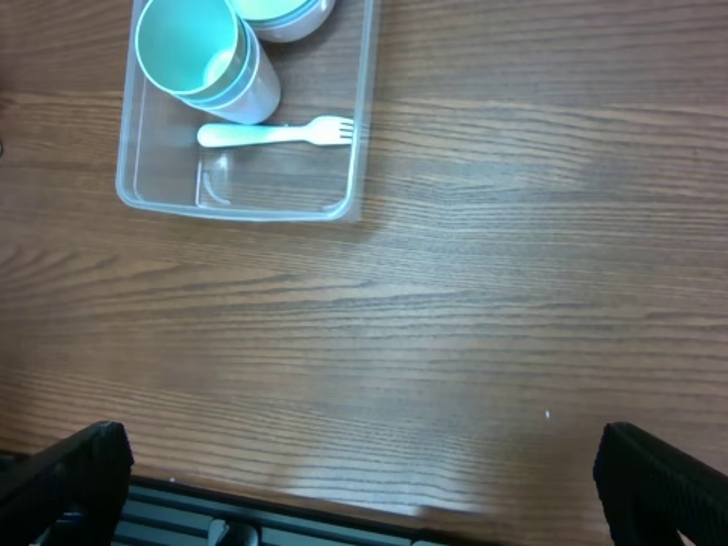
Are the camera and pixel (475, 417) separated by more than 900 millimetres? Nope
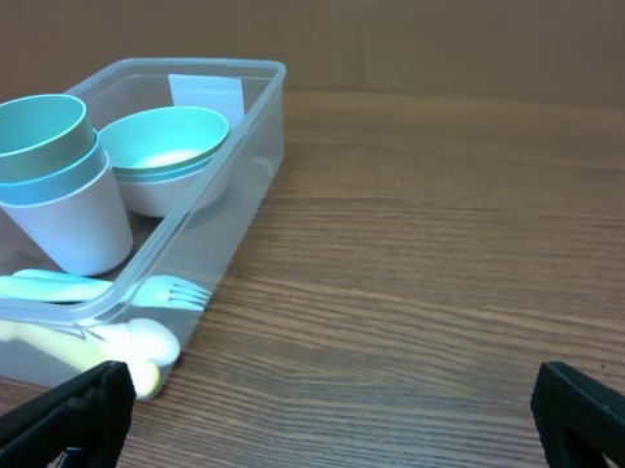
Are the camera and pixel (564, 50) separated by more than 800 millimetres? Nope
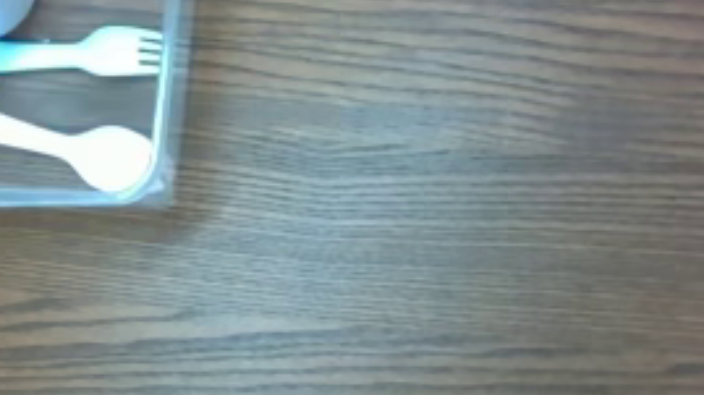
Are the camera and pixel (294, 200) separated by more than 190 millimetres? Yep
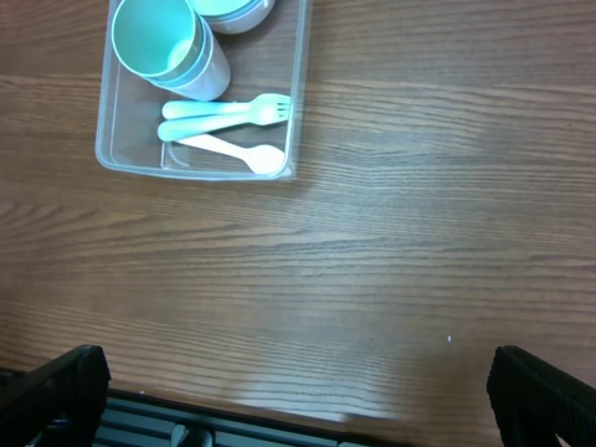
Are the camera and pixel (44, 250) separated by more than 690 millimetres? Nope
